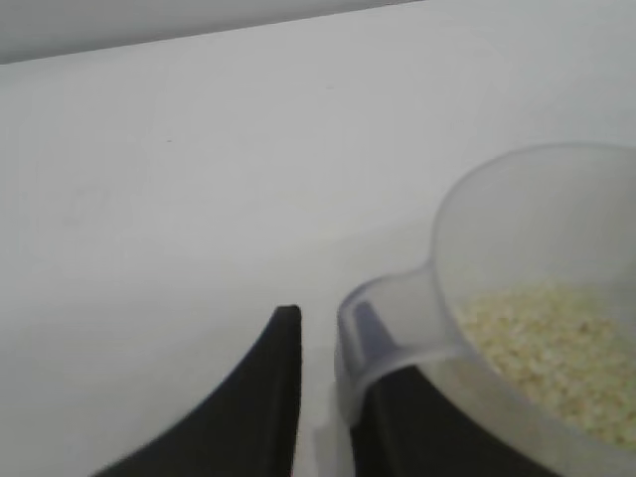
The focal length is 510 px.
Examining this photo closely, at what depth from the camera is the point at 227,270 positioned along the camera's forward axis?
0.20m

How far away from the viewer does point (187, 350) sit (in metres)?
0.17

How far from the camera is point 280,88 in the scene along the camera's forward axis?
285 mm

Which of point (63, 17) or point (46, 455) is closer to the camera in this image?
point (46, 455)

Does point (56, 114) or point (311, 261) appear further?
point (56, 114)

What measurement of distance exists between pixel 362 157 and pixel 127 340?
0.13m

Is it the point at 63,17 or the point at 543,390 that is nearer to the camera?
the point at 543,390

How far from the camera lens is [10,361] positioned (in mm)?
174

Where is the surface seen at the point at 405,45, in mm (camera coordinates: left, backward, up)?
(-50, -315, 110)

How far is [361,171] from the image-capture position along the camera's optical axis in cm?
23.4

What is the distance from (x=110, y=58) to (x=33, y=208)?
13.2 centimetres

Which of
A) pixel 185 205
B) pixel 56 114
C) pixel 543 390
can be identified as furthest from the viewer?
pixel 56 114

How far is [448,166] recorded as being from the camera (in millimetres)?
234

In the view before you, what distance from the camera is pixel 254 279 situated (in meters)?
0.19

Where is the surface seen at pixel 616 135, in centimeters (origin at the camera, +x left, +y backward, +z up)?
(-13.8, -24.4, 4.2)

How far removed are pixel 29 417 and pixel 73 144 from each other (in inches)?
5.60

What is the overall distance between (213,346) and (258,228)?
56 millimetres

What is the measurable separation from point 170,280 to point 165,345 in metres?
0.03

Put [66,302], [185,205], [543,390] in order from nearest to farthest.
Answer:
1. [543,390]
2. [66,302]
3. [185,205]

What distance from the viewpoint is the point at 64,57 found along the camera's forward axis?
0.32 m

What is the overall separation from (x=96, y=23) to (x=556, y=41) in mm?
284

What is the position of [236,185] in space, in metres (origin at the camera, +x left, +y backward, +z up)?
(0.040, -0.231, 0.018)

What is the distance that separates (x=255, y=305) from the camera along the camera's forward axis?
185 millimetres
